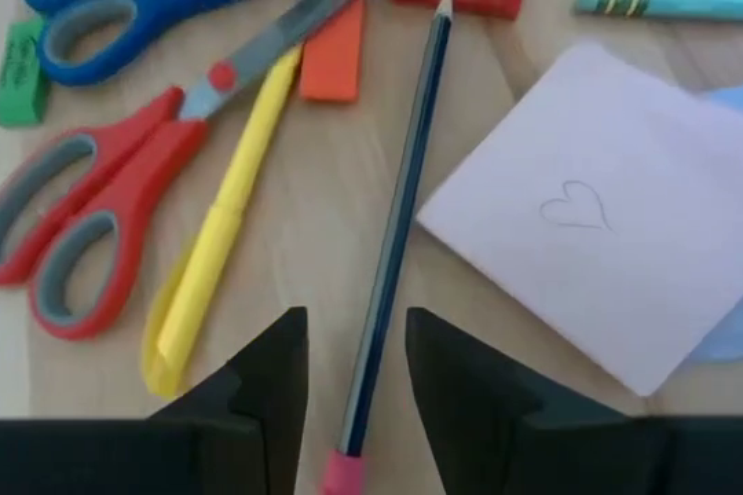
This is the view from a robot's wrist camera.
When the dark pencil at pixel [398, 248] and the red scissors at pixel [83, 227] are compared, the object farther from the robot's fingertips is the red scissors.
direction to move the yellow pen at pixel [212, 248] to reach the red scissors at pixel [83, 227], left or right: left
